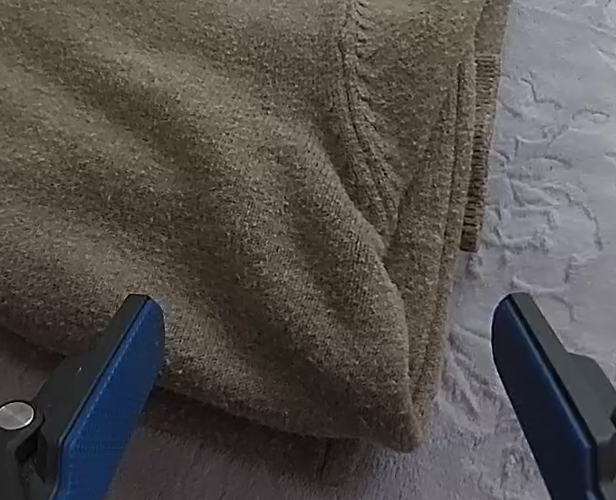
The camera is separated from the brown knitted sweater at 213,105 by 16.3 centimetres.
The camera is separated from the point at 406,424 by 12.8 centimetres.
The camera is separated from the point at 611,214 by 18.5 centimetres.
